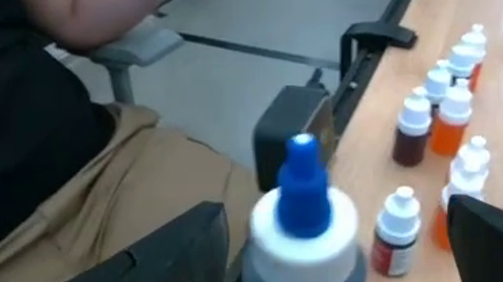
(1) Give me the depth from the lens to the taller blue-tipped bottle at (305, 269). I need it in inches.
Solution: 4.0 inches
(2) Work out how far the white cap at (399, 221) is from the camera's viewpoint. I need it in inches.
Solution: 7.2 inches
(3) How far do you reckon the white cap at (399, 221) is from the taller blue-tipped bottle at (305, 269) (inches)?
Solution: 3.5 inches
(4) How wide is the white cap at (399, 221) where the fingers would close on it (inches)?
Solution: 0.7 inches
